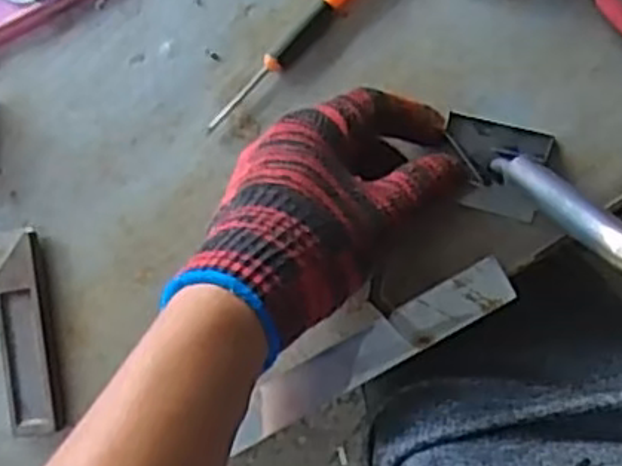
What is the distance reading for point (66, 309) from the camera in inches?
20.80

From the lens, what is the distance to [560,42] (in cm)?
44.3

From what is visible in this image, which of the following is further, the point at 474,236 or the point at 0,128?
the point at 0,128

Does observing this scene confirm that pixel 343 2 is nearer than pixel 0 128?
Yes

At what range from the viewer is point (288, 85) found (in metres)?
0.490

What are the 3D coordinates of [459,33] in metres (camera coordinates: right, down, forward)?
(0.078, -0.106, 0.461)

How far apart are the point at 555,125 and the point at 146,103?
22.8 cm

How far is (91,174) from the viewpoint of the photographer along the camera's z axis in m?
0.521

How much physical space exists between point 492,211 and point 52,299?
0.253 metres

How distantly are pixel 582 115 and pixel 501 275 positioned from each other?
0.093 meters

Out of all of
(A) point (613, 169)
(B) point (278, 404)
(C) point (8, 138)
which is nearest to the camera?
(A) point (613, 169)

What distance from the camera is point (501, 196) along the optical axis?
46.0 centimetres

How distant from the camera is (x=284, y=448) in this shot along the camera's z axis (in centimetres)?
130.0

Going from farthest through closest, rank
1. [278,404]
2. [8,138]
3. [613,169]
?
[278,404]
[8,138]
[613,169]

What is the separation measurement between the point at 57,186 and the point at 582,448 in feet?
1.059

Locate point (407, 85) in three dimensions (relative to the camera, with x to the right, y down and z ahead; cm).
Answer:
(5.1, -7.9, 47.0)

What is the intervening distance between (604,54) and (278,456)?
3.220 ft

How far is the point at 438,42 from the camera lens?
1.529ft

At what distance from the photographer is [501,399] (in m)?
0.472

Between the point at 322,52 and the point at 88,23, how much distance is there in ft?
0.458

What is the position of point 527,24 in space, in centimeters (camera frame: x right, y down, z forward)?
(11.2, -10.8, 44.8)

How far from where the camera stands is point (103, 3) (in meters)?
0.519

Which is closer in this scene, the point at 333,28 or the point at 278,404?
the point at 333,28
